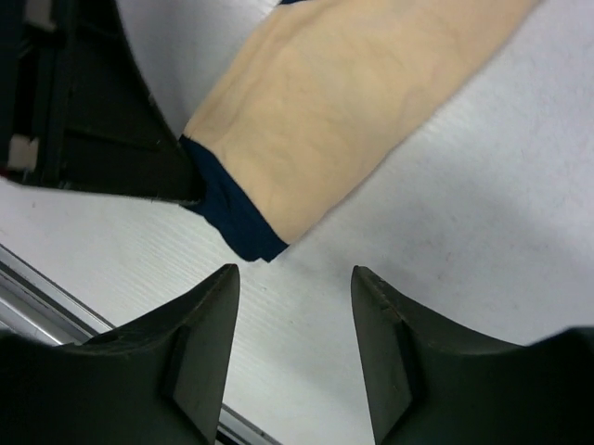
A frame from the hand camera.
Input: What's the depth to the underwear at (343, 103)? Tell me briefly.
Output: About 0.181 m.
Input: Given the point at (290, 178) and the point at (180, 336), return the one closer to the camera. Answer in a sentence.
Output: It looks like the point at (180, 336) is nearer.
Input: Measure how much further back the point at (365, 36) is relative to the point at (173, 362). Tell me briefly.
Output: About 0.100 m.
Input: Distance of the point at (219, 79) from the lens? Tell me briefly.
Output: Close to 0.192 m.
